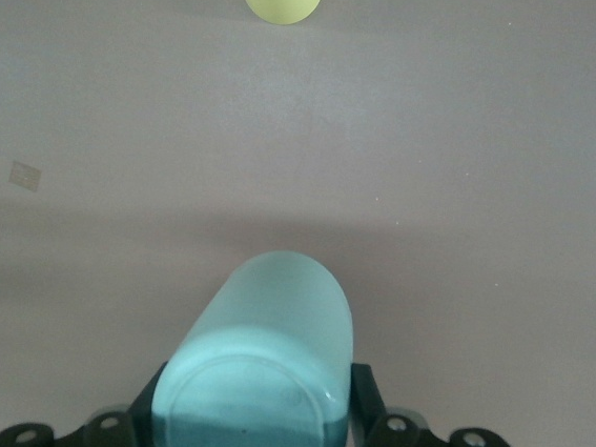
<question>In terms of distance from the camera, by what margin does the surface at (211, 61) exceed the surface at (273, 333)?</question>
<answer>0.27 m</answer>
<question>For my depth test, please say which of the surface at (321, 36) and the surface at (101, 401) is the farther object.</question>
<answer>the surface at (101, 401)</answer>
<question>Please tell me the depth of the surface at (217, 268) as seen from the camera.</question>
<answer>0.42 m</answer>
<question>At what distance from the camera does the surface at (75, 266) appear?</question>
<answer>0.42 m</answer>
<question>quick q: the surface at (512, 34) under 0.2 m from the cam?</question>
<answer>no</answer>
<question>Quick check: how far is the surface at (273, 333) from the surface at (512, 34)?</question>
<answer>0.39 m</answer>
